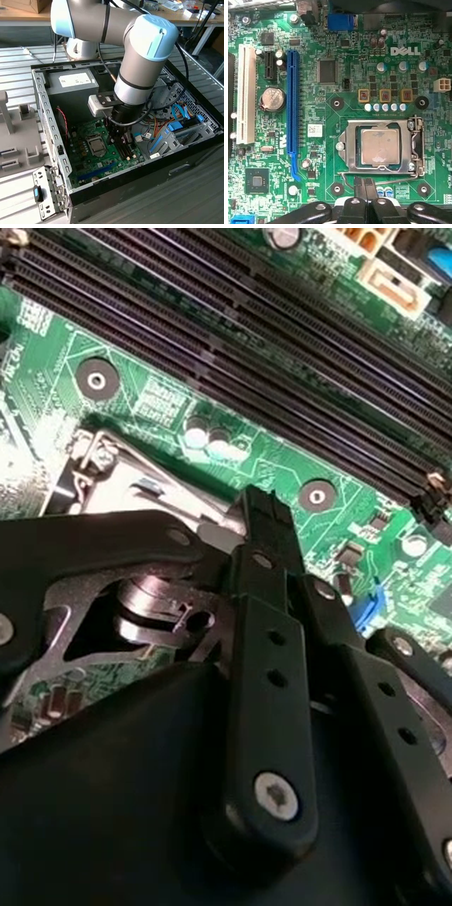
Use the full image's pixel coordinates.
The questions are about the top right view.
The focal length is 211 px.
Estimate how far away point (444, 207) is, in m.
0.175
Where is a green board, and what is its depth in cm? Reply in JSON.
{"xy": [354, 49], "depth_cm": 19.0}
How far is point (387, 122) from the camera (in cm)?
18.1
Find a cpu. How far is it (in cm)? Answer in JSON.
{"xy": [379, 145], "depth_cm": 17.8}
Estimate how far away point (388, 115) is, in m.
0.184
